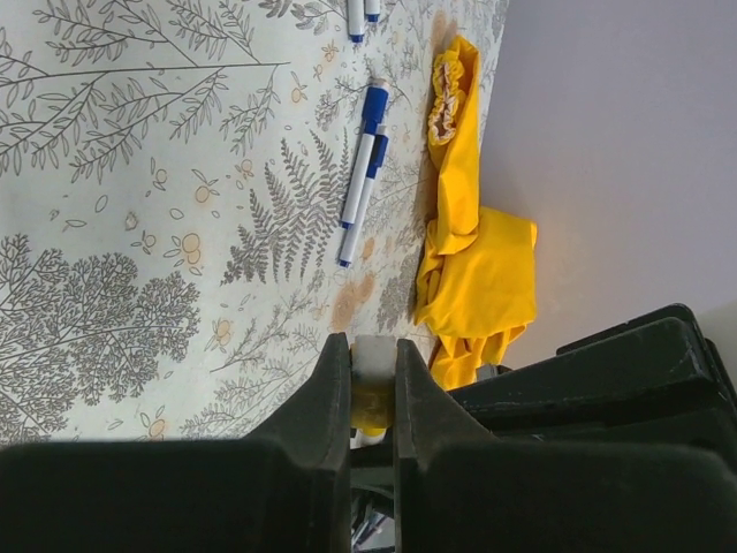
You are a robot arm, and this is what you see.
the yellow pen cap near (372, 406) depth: 12 centimeters
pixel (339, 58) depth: 32 centimeters
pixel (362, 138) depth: 36 centimeters
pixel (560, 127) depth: 70 centimeters
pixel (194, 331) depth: 26 centimeters
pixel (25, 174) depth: 17 centimeters
